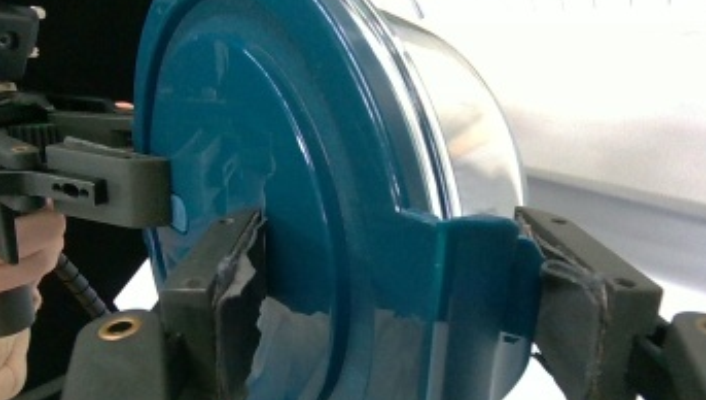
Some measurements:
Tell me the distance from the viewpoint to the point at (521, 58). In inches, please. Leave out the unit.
14.6
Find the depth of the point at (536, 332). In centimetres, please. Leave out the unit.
8.2
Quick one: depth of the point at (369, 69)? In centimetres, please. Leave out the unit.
7.5
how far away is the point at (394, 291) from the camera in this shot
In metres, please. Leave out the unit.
0.073
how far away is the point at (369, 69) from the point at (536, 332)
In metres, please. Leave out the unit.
0.056
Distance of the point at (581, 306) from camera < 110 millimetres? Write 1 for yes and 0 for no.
1
